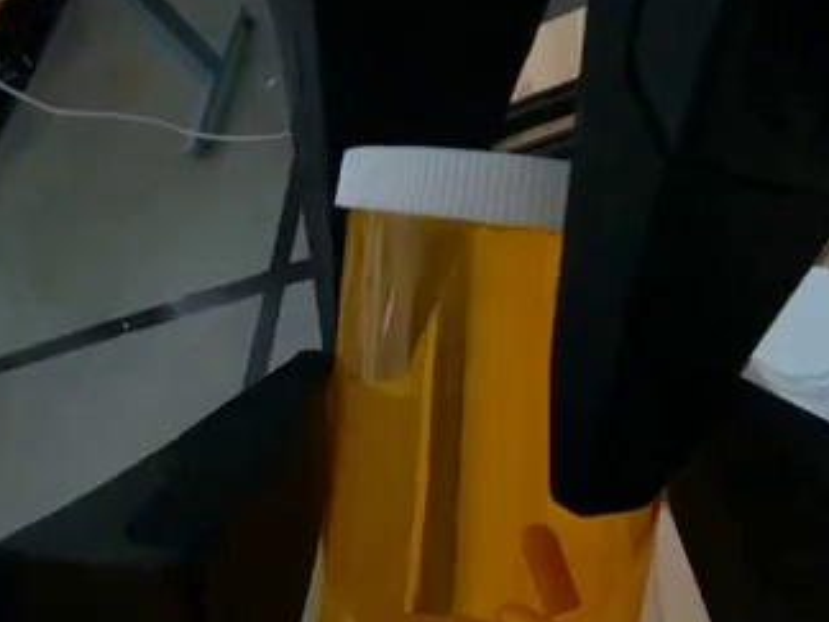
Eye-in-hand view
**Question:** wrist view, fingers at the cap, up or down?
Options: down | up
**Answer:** up

